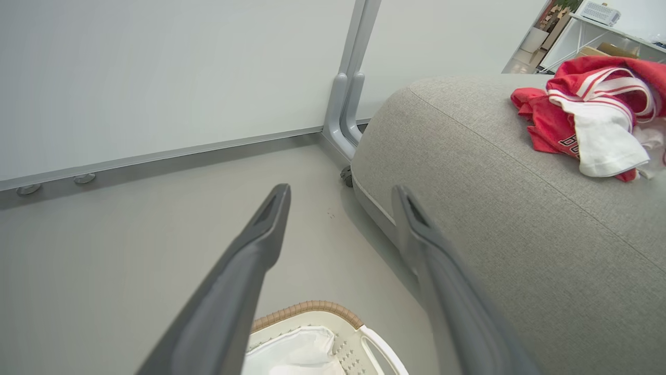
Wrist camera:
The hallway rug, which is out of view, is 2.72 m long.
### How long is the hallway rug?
The hallway rug is 2.72 m long.

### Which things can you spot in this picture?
I can see a grey upholstered seat, red and white clothing, a pale basket with something white inside, white panels on a wheeled frame, a shelf in the background and two gripper fingers.

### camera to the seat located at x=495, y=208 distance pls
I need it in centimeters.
34.0 cm

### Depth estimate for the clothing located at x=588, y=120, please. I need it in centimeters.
29.8 cm

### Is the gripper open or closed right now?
It's open.

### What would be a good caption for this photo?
A robot's gripper reaches out over a basket, with rumpled laundry waiting nearby.

